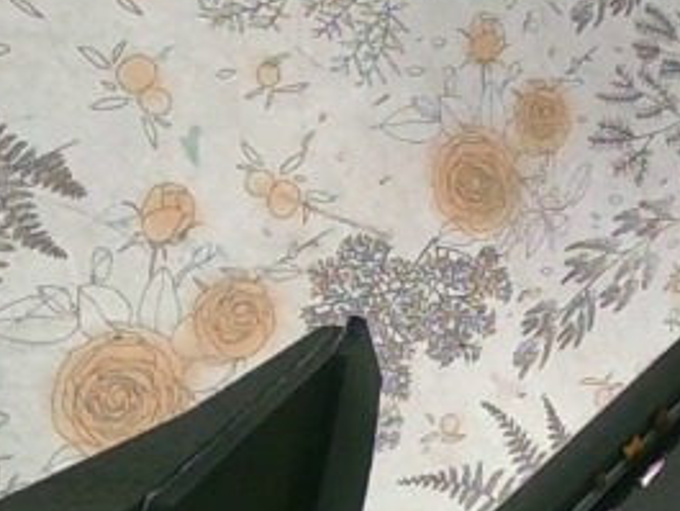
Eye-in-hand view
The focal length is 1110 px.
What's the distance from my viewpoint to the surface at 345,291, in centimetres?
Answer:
Depth: 39.2 cm.
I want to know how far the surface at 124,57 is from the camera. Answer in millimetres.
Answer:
The depth is 363 mm.
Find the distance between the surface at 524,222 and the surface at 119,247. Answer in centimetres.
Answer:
Roughly 15.2 cm in a straight line.
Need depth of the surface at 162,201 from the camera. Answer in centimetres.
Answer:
I'd say 36.6 cm.
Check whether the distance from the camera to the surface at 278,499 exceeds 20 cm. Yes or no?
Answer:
no
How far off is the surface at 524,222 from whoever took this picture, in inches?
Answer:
Maybe 16.8 in.
